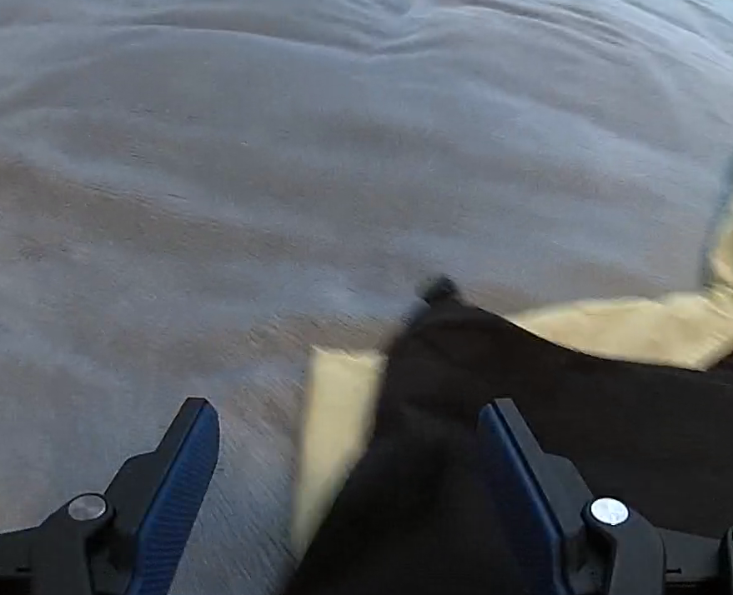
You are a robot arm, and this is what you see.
Next: point (x=725, y=46) or point (x=313, y=495), which is closer to the camera?
=> point (x=313, y=495)
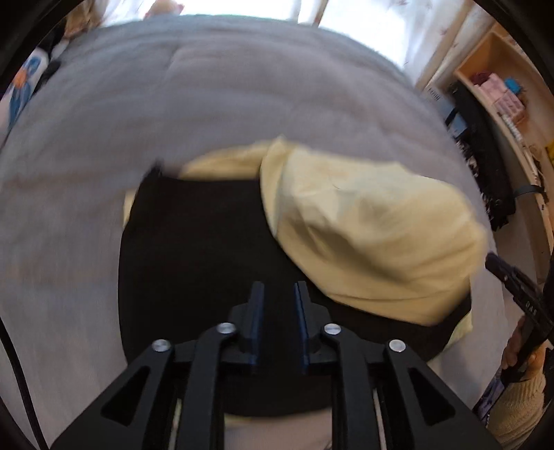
Next: point (x=230, y=333) or point (x=219, y=93), which is closer to the camera?
=> point (x=230, y=333)
